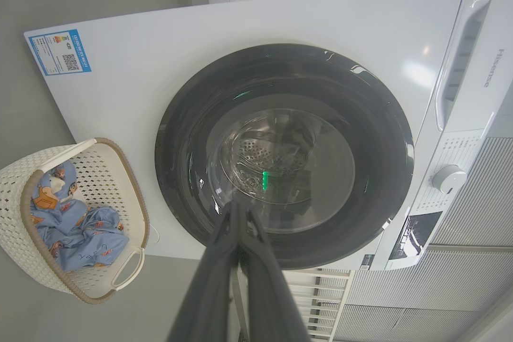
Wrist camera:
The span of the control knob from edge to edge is 5cm.
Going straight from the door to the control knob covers 29cm.
